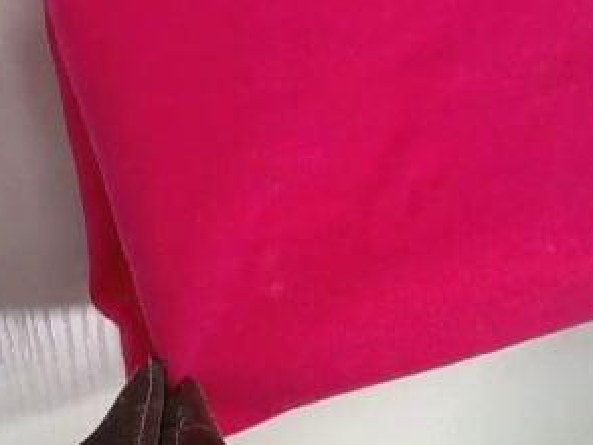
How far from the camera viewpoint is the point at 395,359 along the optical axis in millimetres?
212

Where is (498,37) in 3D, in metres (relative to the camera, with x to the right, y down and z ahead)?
(0.058, -0.054, 0.246)

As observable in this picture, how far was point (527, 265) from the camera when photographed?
24.0cm

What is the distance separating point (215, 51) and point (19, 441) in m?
0.112

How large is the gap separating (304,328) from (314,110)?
0.186 ft

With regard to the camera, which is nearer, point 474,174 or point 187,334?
point 187,334

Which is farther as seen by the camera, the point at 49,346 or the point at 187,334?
the point at 49,346

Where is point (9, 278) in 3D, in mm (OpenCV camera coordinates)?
(-72, 14, 192)

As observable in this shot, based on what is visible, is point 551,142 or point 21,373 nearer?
point 21,373

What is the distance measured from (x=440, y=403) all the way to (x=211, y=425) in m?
0.205

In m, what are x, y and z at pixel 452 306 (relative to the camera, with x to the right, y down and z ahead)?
(0.043, 0.024, 0.225)

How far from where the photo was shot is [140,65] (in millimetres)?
185

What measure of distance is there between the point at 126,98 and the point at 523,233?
12.5cm

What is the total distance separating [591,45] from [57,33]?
0.168 metres

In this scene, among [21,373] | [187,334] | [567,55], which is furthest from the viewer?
[567,55]

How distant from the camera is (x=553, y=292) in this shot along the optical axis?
9.61 inches

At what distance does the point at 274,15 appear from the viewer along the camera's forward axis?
204mm

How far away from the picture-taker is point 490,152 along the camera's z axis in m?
0.240

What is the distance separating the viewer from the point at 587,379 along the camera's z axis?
364 mm

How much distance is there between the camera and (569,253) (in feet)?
0.814

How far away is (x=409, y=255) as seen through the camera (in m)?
0.221

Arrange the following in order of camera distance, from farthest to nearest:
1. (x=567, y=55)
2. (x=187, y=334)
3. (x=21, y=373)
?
(x=567, y=55) → (x=21, y=373) → (x=187, y=334)

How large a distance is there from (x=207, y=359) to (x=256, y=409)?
17 millimetres
